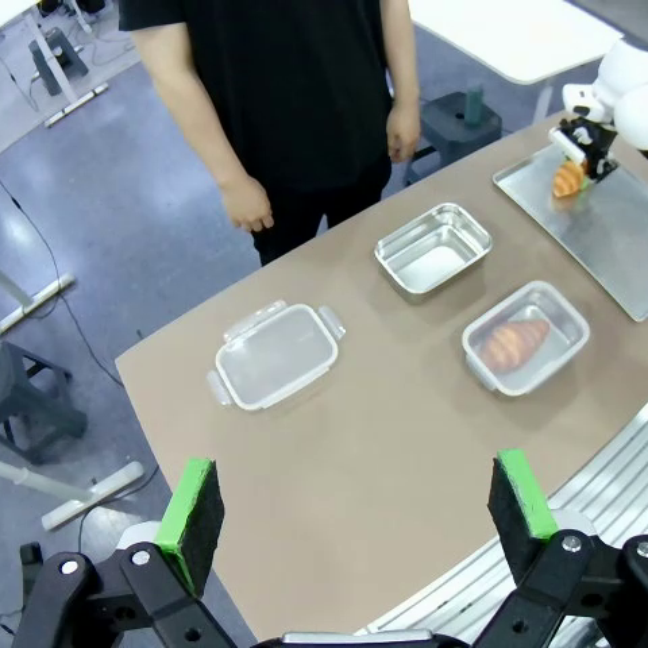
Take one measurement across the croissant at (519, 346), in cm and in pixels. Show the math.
Real size ≈ 7.2 cm
Edges: (501, 327), (531, 358)
Apparent size = √((531 - 501)² + (358 - 327)²) = 43 px
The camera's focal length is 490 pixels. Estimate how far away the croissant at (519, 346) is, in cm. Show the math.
Distance from the camera = focal length × real size / apparent size = 490 × 7.2 / 43 = 82.0 cm
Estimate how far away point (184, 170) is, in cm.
226.5
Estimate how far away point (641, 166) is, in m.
0.95
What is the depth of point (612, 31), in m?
1.24
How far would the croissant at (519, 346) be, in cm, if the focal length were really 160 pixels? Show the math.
Distance from the camera = focal length × real size / apparent size = 160 × 7.2 / 43 = 26.8 cm
